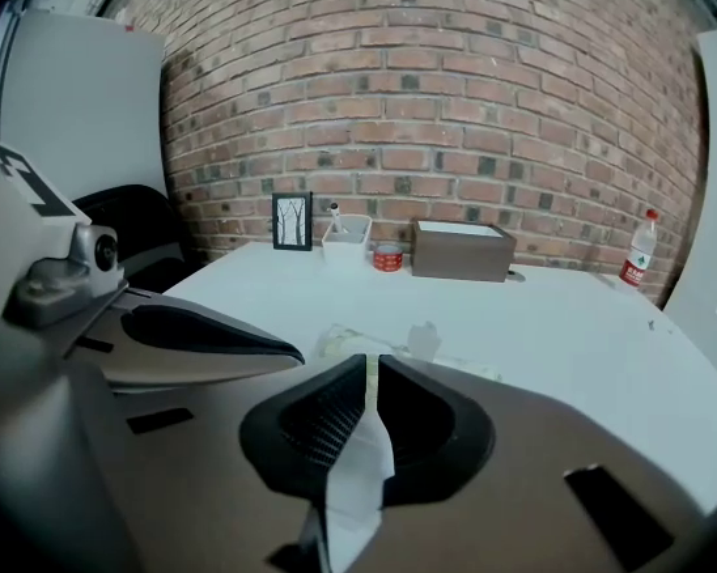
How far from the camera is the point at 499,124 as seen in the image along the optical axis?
0.924 ft

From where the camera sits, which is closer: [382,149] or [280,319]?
[280,319]

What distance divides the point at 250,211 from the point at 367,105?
1.401ft

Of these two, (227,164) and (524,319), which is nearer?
(524,319)

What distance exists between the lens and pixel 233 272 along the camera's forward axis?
0.413m

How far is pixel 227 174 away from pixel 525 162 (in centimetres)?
79.4

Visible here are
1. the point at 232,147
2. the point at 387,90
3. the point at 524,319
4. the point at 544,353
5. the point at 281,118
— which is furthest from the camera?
the point at 232,147

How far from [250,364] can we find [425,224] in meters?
0.423

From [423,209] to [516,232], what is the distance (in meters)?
0.250

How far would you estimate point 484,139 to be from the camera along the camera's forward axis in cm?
30.8

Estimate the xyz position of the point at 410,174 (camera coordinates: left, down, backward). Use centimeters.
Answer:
(-11.4, -25.0, -39.0)

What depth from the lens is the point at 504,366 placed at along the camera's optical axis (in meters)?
0.200

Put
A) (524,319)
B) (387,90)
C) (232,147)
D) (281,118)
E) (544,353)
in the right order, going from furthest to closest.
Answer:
(232,147) → (281,118) → (387,90) → (524,319) → (544,353)

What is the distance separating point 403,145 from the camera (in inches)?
14.14

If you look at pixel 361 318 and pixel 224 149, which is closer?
pixel 361 318

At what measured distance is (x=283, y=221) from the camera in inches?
19.21

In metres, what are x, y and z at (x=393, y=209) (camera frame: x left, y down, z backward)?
(-0.082, -0.182, -0.442)

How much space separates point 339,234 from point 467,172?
0.327 meters

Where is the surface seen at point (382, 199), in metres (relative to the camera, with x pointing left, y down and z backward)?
(-0.056, -0.205, -0.434)

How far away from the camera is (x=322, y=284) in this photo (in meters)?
0.372

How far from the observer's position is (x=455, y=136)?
0.322 metres

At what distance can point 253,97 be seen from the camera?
1.129 ft

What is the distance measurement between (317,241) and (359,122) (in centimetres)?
31.5
